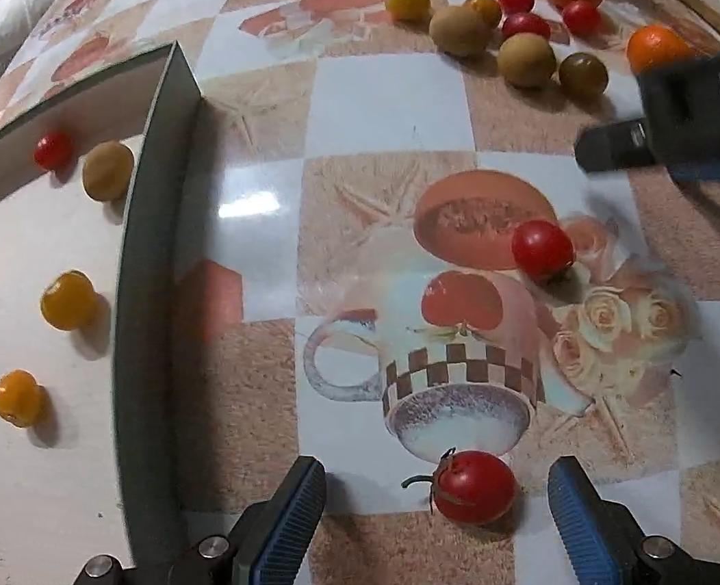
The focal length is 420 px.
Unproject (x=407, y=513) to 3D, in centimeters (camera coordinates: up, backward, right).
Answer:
(-6.7, -11.6, 1.3)

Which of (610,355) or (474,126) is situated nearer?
(610,355)

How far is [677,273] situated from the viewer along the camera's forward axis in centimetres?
13.2

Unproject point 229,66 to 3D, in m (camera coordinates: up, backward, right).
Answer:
(0.116, -0.186, -0.070)

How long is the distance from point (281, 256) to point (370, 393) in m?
0.057

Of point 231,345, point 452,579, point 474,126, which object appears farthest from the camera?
point 474,126

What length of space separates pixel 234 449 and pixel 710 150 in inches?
5.94

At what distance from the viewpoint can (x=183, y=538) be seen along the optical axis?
0.116 meters

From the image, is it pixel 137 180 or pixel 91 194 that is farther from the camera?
pixel 91 194

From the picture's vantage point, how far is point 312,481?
0.104m

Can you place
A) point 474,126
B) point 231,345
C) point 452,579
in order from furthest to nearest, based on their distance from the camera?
point 474,126, point 231,345, point 452,579

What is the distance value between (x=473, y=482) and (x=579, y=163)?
0.114 meters

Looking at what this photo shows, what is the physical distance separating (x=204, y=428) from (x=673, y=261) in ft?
0.608

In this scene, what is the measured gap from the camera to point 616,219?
0.463ft

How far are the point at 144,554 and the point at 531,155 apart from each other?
19.1cm

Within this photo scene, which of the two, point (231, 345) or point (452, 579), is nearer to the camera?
point (452, 579)

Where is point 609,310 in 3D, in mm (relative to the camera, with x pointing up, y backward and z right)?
(-4, -130, 87)

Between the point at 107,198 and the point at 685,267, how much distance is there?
0.239 meters

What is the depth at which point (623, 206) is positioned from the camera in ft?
0.469

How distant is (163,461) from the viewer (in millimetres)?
118

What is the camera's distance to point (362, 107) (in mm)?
167

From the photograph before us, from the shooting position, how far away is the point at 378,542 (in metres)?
0.113

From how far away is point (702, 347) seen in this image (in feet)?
0.397
